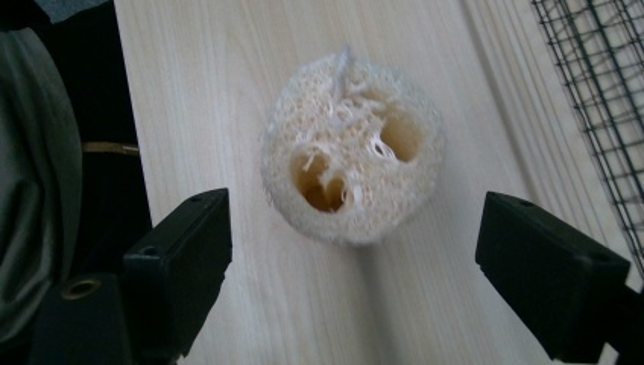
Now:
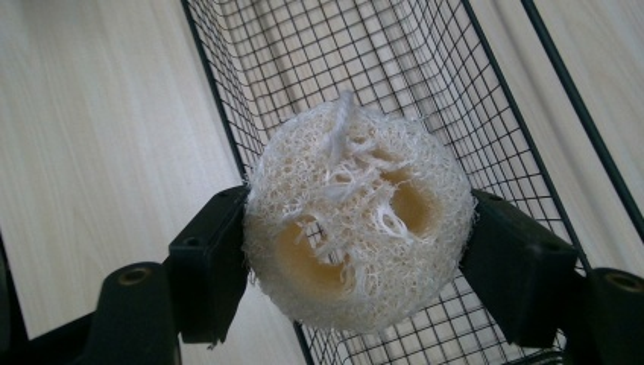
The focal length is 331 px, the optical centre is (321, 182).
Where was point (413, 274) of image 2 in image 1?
moved
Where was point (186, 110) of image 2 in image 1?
out of view
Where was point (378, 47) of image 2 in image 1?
out of view
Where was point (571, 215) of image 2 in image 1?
out of view
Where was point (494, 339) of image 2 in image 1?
out of view
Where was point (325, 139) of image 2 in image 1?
moved
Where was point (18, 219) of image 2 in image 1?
[149, 41]
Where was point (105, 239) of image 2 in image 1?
[269, 72]
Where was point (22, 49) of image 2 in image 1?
out of view
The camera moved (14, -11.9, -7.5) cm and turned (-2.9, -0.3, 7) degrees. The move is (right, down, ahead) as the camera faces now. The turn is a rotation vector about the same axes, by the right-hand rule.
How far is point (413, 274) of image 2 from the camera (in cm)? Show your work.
Match in image 1: it moved, so can't triangulate
Depth by eye ≈ 7.2 cm
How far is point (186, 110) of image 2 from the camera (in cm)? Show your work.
Match in image 1: out of view, so can't triangulate
Depth by eye ≈ 27.3 cm
